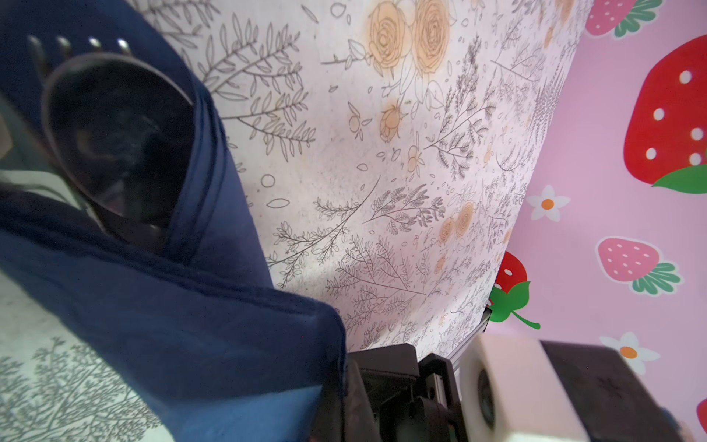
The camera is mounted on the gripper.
Q: How much further from the lens than the point at (109, 135) is the point at (337, 79)? Round it.
A: Something like 2 inches.
Q: How far back from the lens is the utensils at (114, 141)? Round it.
A: 3 inches from the camera.
Q: What's the range from the camera to the point at (484, 80)? Round it.
A: Close to 8 inches.
Q: what is distance of the point at (376, 54) to the camera
Round it.
A: The camera is 5 inches from the point at (376, 54).
